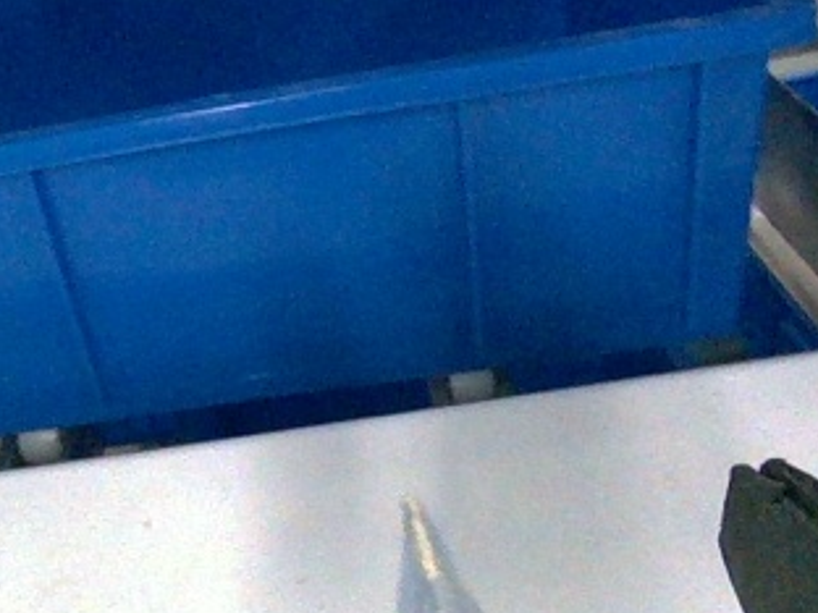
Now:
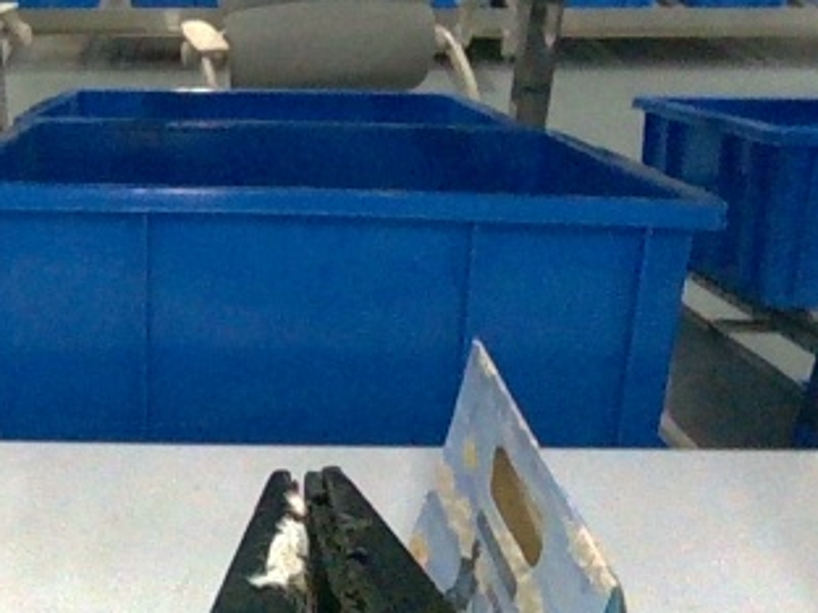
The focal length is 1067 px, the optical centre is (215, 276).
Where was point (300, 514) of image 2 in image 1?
on the gripper
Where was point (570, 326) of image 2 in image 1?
[610, 198]
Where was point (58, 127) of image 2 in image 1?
out of view
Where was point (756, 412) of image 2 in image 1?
out of view
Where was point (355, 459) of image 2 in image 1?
[341, 447]
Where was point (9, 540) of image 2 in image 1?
out of view
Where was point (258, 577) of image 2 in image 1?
on the gripper
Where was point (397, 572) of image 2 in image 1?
on the gripper
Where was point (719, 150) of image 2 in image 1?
out of view
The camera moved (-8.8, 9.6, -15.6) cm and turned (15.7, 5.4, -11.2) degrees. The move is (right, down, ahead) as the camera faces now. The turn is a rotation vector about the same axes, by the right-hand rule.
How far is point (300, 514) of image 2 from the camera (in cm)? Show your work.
In image 1: it moves with the camera, so can't triangulate
Estimated depth ≈ 9.6 cm
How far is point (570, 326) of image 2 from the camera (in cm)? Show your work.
In image 1: (610, 198)
Lens distortion: small
With the camera's turn undone = (610, 198) rotated by (-15.7, -5.4, 11.2) degrees = (487, 559)
Shift in y = 559 − 326 = 233 px
Pixels from centre = 559 − 276 = 283 px
Depth = (focal length × move down − pixels from centre × move ahead) ÷ shift = (1067 × 9.6 − 283 × (-15.6)) ÷ 233 = (10243.2 − (-4414.8)) ÷ 233 = 14658 ÷ 233 = 62.9 cm
